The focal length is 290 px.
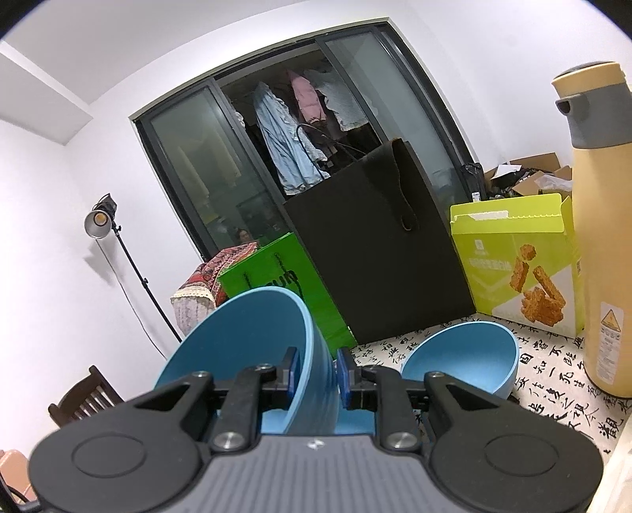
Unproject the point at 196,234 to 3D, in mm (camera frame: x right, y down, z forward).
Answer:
(-849, -357, 1930)

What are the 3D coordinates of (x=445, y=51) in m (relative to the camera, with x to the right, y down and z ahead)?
(1.208, -2.198, 1.912)

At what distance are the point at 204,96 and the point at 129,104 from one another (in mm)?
603

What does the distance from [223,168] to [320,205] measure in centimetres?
172.2

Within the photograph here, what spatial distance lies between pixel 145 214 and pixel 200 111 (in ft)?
2.886

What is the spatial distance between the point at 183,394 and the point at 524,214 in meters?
0.396

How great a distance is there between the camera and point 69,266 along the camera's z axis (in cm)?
123.7

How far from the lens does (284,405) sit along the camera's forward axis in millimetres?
96

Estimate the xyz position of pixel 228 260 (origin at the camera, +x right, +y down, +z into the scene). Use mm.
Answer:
(-368, -103, 1193)

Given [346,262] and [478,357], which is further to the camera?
[346,262]

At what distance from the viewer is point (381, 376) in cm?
9.3

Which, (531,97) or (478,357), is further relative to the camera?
(531,97)

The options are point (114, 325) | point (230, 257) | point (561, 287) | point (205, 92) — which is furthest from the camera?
point (205, 92)

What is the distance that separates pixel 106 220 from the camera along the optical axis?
1.404 m

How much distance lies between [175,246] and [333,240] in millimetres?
1627

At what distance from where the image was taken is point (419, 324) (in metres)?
0.543

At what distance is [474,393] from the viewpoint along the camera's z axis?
73 mm

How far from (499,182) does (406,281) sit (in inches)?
90.73

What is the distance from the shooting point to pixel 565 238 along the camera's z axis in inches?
9.62

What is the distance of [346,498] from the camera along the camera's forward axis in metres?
0.040

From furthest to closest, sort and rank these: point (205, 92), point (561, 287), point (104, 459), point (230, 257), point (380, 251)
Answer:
point (205, 92), point (230, 257), point (380, 251), point (561, 287), point (104, 459)

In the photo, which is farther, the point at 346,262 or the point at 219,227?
the point at 219,227

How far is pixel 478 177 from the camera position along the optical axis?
211.7 cm
